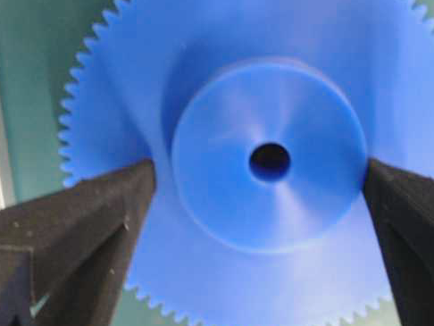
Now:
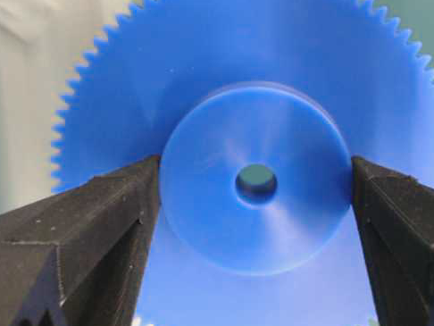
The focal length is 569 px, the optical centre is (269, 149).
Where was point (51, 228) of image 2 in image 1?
on the gripper
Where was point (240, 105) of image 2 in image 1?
moved
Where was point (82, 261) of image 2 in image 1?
on the gripper
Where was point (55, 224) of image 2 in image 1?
on the gripper
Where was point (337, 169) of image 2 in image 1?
moved
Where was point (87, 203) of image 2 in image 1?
on the gripper
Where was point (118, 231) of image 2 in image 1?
on the gripper
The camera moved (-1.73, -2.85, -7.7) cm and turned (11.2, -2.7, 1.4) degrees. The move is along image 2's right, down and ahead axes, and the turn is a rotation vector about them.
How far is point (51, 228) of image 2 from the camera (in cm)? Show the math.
In image 1: it moves with the camera, so can't triangulate
Depth by eye ≈ 9.6 cm
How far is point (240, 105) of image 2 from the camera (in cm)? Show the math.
In image 1: it moved, so can't triangulate
Depth by eye ≈ 15.4 cm
